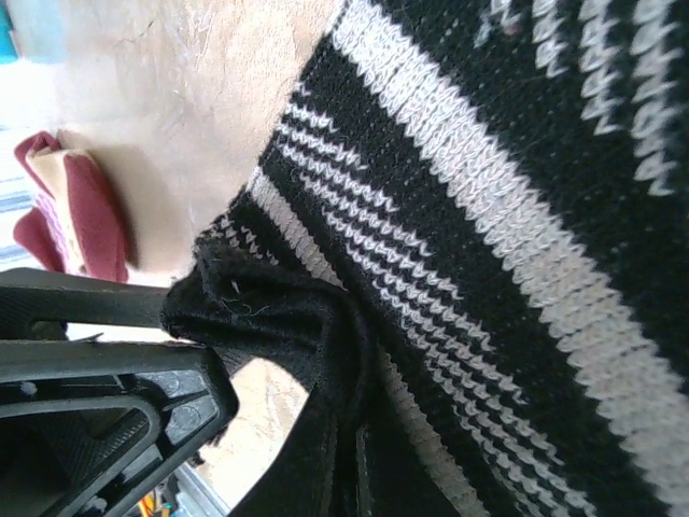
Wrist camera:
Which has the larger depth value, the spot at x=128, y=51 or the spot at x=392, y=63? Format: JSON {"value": "spot at x=128, y=51"}
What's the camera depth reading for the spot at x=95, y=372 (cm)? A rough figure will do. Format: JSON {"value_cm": 8}
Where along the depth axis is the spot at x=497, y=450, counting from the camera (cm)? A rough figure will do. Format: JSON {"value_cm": 7}
